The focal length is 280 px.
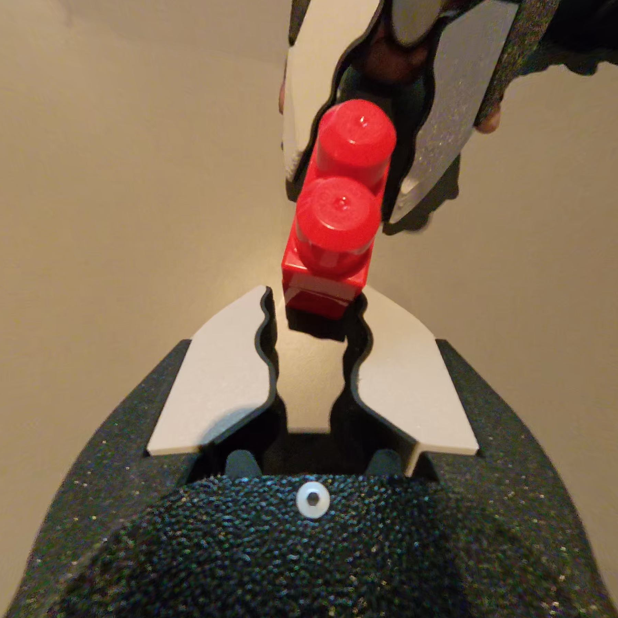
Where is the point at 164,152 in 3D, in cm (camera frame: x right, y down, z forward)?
(-8.9, -9.6, 17.5)

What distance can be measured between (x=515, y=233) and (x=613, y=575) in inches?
7.23

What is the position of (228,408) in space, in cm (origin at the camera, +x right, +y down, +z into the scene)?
(-2.0, 2.6, 7.0)

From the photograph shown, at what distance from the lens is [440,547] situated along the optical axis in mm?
43

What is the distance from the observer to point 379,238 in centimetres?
16.9

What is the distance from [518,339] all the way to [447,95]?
0.432 ft

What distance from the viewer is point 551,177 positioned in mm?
189

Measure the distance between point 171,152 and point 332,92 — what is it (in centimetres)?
10.6

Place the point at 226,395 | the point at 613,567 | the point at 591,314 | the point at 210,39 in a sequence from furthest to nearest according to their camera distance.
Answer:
the point at 210,39 → the point at 591,314 → the point at 613,567 → the point at 226,395

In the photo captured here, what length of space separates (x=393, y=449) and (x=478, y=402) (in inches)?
1.06

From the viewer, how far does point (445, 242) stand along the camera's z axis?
0.171 metres

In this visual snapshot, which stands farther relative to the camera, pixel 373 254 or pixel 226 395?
pixel 373 254

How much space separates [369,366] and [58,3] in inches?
12.67

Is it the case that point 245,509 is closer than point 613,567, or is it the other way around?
point 245,509

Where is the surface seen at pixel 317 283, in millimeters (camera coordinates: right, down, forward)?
(3, -9, 103)

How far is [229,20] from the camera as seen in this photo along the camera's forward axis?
8.21 inches

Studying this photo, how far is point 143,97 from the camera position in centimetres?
18.5

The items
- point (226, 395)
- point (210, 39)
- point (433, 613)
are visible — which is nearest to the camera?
point (433, 613)

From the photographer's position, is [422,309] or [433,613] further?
[422,309]

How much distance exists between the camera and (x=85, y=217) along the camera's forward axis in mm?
160

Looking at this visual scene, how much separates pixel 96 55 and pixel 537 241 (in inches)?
12.41

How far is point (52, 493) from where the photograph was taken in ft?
0.407

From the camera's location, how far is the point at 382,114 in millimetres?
93
